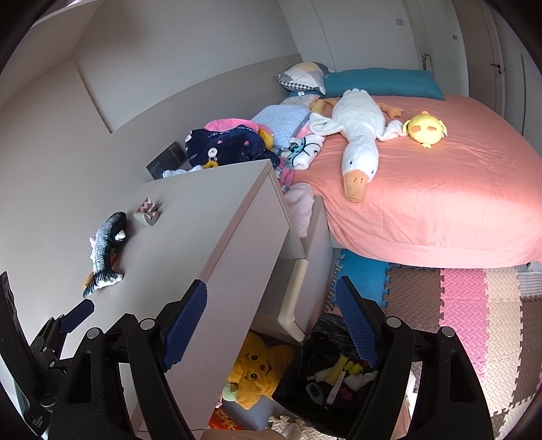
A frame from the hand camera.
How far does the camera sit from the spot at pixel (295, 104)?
Along the camera's viewing axis, the spot at pixel (295, 104) is 124.1 centimetres out.
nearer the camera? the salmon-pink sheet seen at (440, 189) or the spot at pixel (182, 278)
The nearer to the camera, of the salmon-pink sheet seen at (440, 189) and the spot at pixel (182, 278), is the spot at pixel (182, 278).
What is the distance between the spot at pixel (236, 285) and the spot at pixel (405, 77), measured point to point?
A straight line from the spot at pixel (236, 285) to the spot at pixel (405, 77) would be 193.8 centimetres long.
